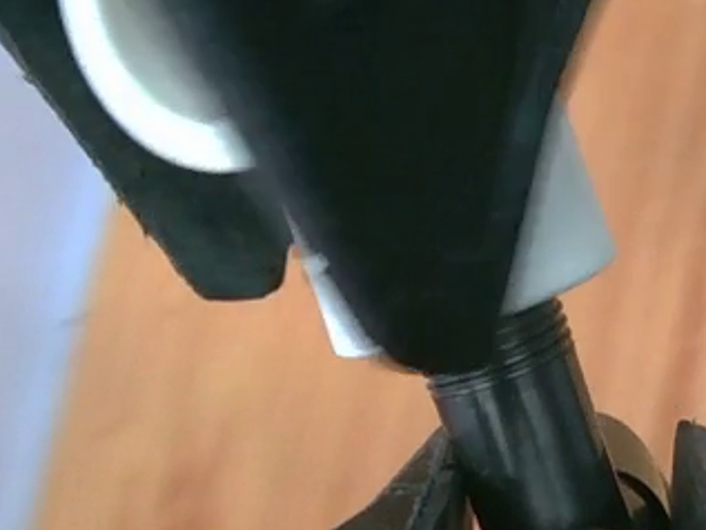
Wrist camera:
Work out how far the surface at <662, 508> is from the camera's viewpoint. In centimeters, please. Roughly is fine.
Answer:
12
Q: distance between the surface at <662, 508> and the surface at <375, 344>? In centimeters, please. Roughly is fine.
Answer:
5
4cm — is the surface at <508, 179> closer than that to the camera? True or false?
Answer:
false
